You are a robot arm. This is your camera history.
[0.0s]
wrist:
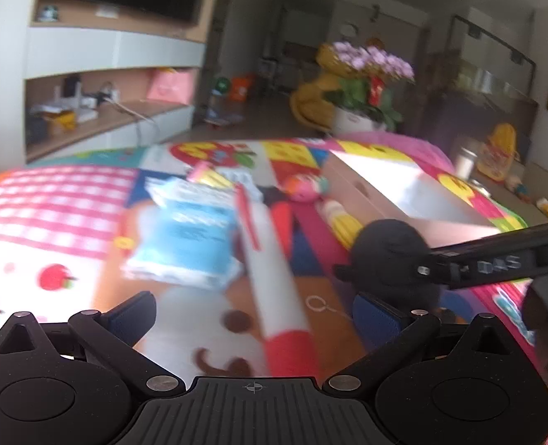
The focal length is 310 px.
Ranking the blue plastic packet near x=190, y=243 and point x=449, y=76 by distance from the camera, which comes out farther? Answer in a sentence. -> That's point x=449, y=76.
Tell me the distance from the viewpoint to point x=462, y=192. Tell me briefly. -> Around 64.9cm.
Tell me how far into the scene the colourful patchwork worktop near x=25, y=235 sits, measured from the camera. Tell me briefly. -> About 21.2cm.
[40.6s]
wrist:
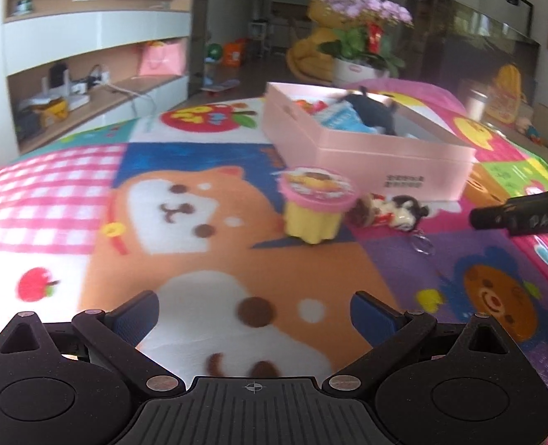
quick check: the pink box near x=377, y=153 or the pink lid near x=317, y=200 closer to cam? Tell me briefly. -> The pink lid, I think.
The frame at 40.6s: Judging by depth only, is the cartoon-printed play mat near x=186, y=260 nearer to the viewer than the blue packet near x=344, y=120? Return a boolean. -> True
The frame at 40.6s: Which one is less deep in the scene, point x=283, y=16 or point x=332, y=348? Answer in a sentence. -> Point x=332, y=348 is nearer the lens.
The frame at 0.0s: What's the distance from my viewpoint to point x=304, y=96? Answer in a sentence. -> It's roughly 198.9cm from the lens.
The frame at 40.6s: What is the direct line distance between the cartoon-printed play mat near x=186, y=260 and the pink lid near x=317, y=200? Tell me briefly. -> approx 9.3cm
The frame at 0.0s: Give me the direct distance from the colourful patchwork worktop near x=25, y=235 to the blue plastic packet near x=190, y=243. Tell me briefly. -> About 16.2cm apart.
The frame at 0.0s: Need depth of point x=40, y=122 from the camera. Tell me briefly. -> Roughly 97.1cm from the viewpoint.
